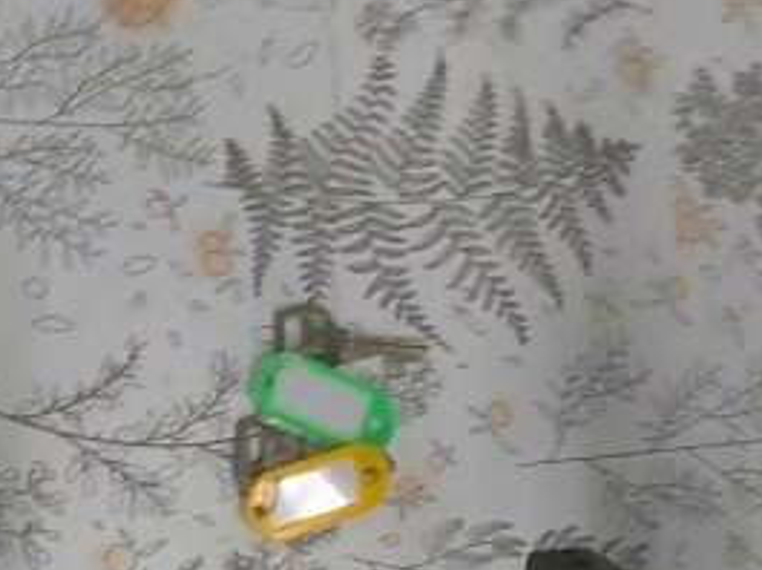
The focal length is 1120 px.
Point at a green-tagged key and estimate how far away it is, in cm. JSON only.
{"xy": [309, 398], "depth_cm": 34.0}
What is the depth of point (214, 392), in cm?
33.5
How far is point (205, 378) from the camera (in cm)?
33.5
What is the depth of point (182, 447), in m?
0.33
